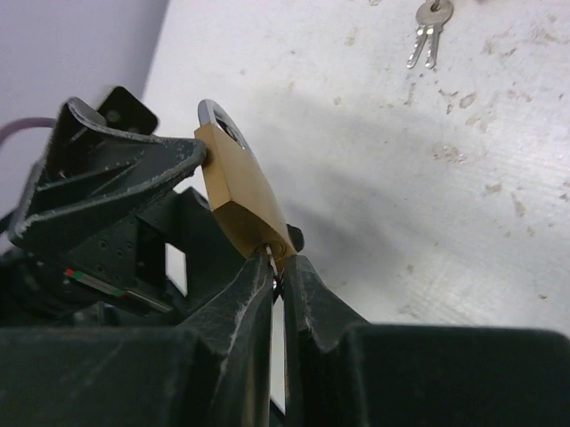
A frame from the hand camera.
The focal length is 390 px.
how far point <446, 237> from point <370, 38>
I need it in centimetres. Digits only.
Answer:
15.6
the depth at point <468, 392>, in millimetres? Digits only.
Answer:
30
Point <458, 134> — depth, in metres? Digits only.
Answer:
0.228
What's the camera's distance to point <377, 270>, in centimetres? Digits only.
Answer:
25.9
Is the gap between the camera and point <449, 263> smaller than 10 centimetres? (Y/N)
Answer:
N
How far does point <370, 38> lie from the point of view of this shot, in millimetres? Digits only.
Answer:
282
